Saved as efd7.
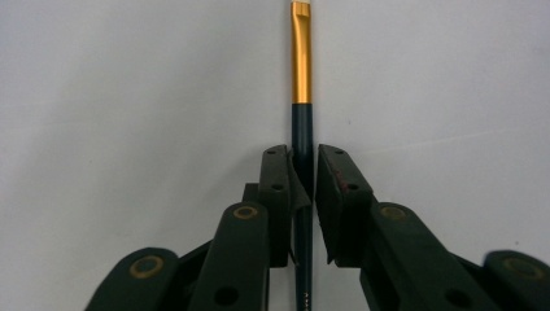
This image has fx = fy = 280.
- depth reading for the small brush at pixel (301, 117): 10.2 cm
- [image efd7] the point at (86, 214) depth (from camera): 11.1 cm
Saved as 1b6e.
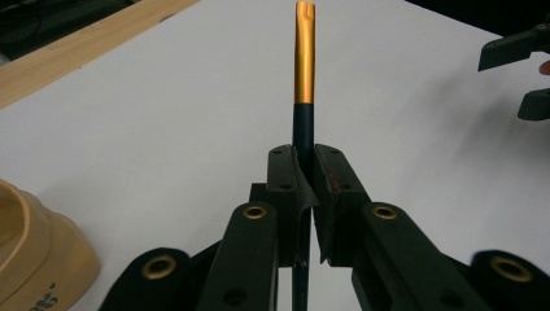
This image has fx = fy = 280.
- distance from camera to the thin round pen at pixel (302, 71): 9.4 cm
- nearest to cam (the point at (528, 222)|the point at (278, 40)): the point at (528, 222)
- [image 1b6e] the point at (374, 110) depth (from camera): 29.5 cm
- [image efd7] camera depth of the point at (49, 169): 11.0 cm
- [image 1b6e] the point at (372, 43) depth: 35.7 cm
